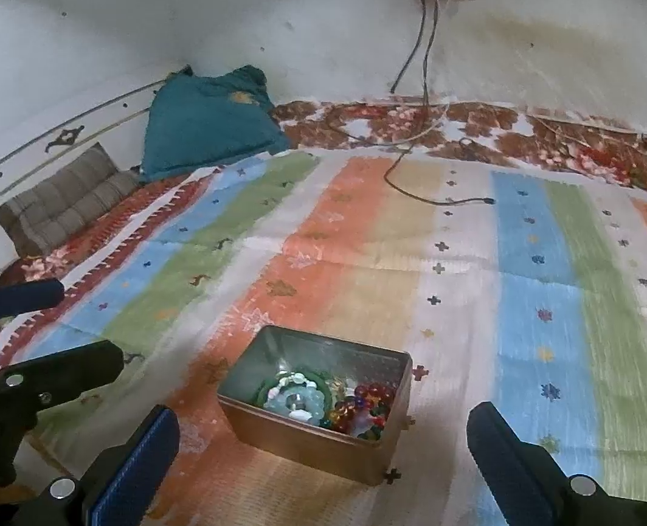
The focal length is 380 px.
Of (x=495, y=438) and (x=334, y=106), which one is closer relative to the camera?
(x=495, y=438)

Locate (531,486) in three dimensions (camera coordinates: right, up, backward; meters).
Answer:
(0.049, -0.050, -0.065)

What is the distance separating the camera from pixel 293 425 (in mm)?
251

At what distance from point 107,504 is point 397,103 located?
1.179 m

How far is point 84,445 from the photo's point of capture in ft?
0.934

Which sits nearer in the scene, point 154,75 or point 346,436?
point 346,436

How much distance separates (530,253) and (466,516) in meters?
0.385

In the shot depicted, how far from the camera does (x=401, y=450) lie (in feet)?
0.917

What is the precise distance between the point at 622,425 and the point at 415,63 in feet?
3.499

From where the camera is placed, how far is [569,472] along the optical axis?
0.745ft

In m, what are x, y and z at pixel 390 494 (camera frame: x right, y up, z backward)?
(0.052, -0.177, -0.245)

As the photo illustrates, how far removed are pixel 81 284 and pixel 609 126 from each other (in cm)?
134.5

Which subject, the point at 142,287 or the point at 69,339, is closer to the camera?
the point at 69,339

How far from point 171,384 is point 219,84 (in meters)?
1.112

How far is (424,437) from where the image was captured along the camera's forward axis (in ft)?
0.939

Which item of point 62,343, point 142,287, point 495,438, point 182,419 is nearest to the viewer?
point 495,438

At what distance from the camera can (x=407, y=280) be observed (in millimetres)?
468

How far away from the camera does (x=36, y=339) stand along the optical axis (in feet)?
1.387

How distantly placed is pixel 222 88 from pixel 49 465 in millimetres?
1221

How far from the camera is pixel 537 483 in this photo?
6.4 cm

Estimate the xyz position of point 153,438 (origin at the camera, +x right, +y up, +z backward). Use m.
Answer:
(-0.047, -0.047, -0.086)

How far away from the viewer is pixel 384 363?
0.305 meters

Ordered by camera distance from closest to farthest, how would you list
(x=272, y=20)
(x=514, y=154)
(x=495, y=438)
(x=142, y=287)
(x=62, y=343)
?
1. (x=495, y=438)
2. (x=62, y=343)
3. (x=142, y=287)
4. (x=514, y=154)
5. (x=272, y=20)
